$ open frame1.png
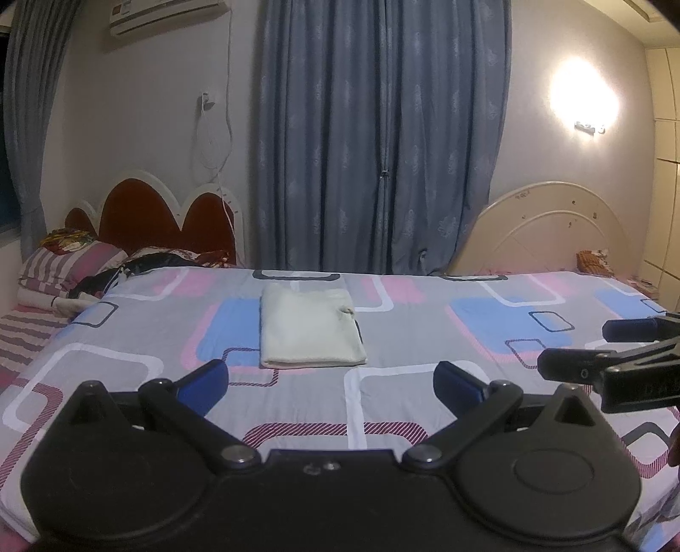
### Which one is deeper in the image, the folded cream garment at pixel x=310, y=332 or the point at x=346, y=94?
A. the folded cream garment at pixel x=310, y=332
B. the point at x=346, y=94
B

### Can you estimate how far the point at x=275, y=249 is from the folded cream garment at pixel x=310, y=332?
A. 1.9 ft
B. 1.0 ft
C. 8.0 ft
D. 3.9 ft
D

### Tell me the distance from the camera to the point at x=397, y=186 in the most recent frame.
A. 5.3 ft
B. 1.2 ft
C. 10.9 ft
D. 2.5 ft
A

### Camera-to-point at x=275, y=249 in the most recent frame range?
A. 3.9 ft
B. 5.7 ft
B

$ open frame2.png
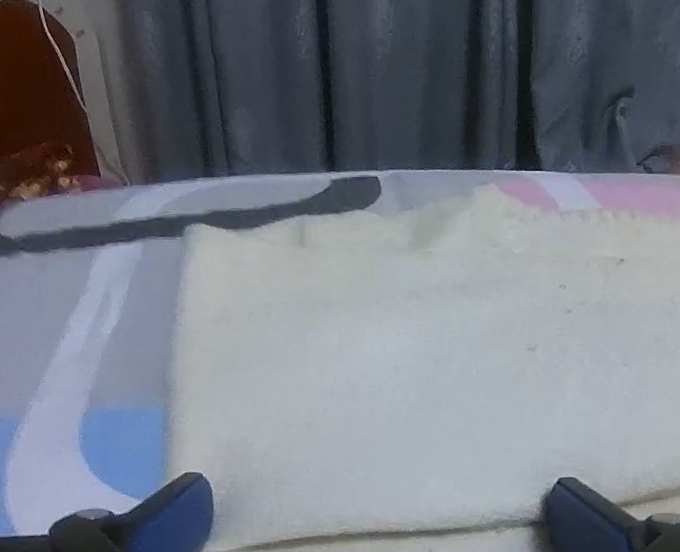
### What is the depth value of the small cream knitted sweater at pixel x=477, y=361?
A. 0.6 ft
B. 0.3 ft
A

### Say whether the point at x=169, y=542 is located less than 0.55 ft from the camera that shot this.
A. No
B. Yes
B

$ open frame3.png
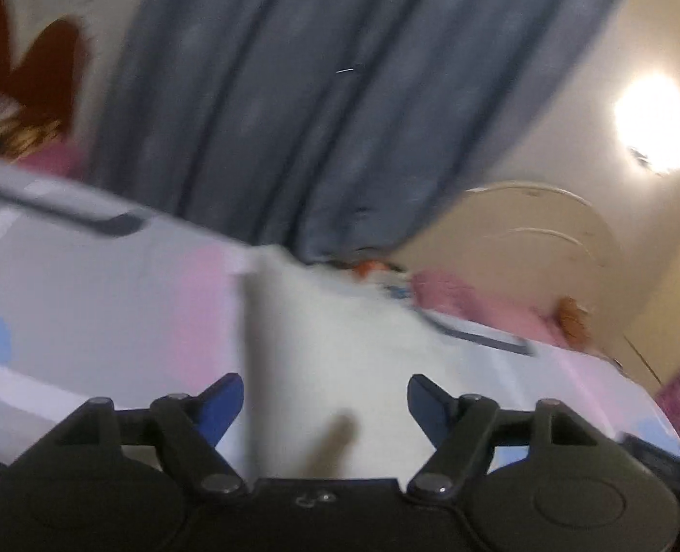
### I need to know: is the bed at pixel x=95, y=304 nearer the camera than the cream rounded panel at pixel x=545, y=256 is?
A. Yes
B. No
A

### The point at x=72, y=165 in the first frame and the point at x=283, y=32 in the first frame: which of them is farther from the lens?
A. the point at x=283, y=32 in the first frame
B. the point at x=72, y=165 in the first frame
B

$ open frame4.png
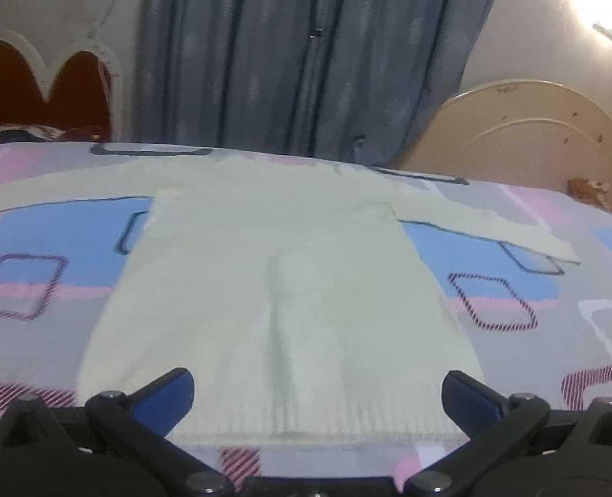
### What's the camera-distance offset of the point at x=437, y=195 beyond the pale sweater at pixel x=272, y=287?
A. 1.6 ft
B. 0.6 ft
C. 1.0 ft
C

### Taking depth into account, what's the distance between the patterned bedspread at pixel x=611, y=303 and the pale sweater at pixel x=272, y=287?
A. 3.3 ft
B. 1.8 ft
B

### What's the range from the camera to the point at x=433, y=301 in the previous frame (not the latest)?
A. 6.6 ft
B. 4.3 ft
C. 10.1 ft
B

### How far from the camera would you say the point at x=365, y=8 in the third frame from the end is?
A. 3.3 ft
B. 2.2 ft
A

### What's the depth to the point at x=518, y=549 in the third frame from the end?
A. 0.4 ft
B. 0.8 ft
A

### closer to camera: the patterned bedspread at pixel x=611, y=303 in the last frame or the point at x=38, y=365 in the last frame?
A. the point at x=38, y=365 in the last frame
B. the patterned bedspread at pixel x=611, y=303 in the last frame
A

